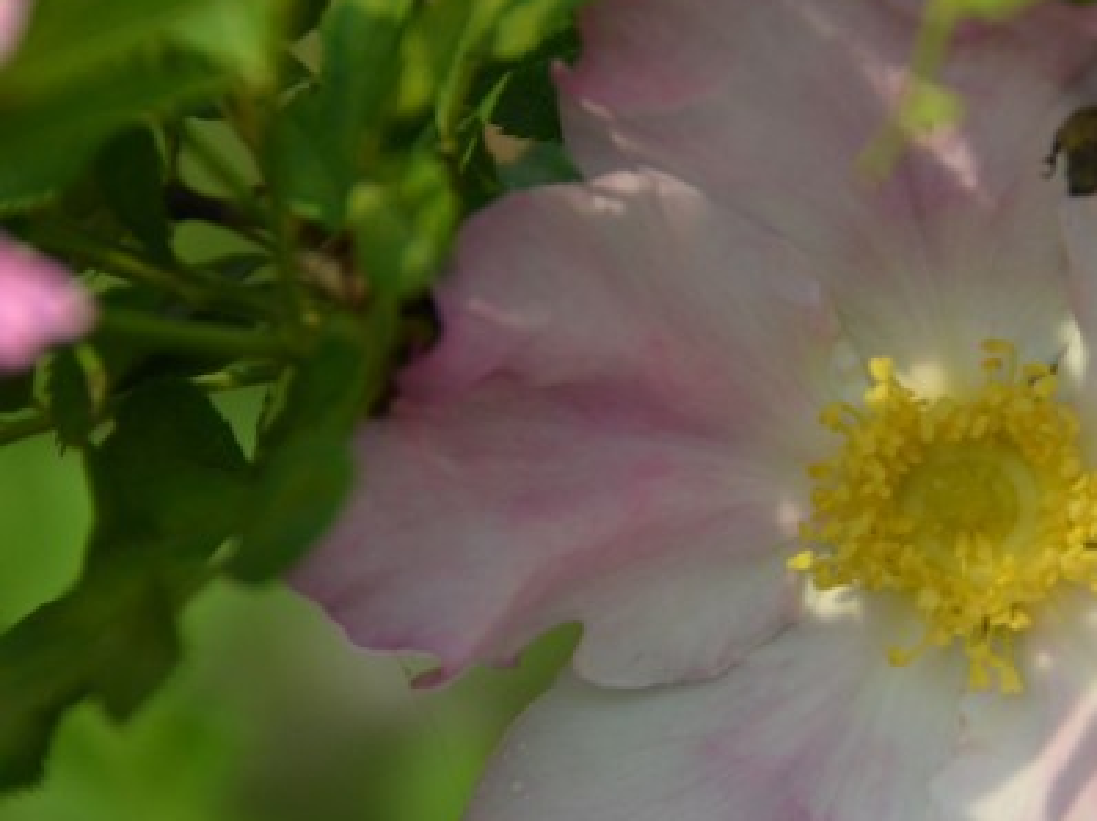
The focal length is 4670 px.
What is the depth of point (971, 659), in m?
0.238
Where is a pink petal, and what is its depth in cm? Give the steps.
Location: (819, 100)
Edge pixels: (582, 34), (1051, 194)
Size in the image = sqrt((1051 - 582)^2 + (194 - 34)^2) = 496 px
Physical size: about 2.4 cm
Depth = focal length * physical size / size in the image = 4670 * 2.4 / 496 = 22.6 cm
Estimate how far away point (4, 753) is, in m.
0.205
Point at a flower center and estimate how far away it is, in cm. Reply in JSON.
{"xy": [963, 508], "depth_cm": 24.4}
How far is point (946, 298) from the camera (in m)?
0.235
